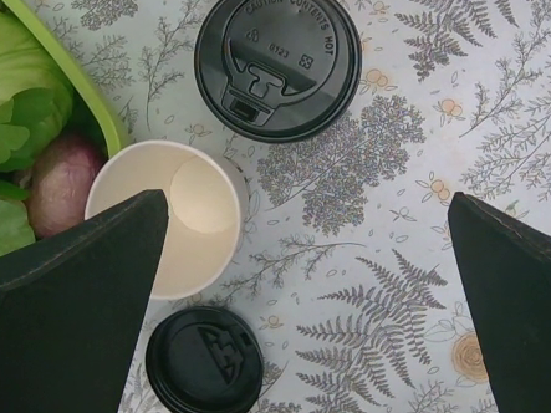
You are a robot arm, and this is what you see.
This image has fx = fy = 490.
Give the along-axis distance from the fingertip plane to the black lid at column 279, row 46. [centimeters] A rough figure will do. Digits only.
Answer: 12
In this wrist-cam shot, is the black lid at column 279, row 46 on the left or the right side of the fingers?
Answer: left
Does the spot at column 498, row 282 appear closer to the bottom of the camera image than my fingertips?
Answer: yes
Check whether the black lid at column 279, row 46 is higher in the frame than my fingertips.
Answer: yes
